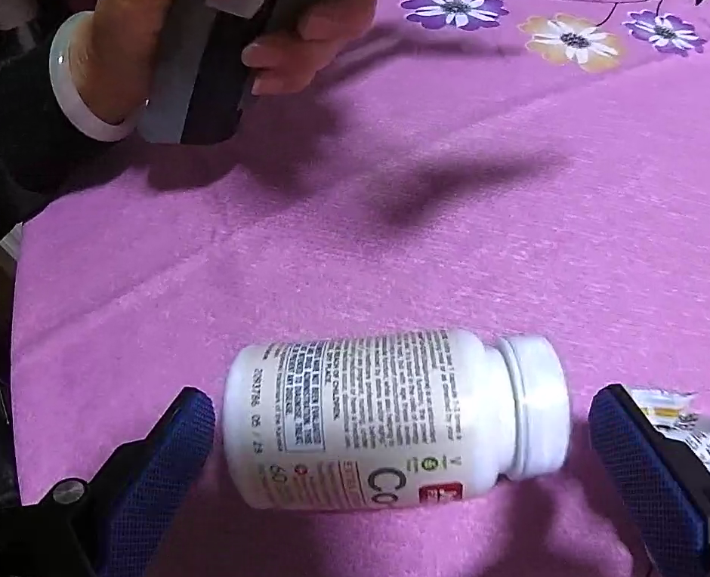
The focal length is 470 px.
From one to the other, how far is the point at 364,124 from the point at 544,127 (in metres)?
0.085

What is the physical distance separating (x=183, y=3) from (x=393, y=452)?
0.531 feet

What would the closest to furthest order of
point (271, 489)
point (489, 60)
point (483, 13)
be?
point (271, 489), point (489, 60), point (483, 13)

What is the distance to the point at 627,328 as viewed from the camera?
0.142 m

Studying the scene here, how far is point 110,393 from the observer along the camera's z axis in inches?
6.11

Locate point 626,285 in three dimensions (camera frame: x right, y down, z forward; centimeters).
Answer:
(9.9, 0.0, 15.0)

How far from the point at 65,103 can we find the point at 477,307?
194 millimetres

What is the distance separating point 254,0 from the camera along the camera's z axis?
0.438 feet

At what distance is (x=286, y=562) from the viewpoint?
0.121 meters

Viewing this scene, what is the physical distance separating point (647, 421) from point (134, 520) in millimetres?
111

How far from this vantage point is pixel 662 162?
17.6cm

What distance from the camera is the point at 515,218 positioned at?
0.563 ft

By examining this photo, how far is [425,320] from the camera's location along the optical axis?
155 millimetres

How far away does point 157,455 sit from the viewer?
0.092m

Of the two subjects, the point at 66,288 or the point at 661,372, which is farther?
the point at 66,288

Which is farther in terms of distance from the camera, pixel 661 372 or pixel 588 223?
pixel 588 223

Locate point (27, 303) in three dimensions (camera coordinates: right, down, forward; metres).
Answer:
(-0.157, 0.009, 0.182)
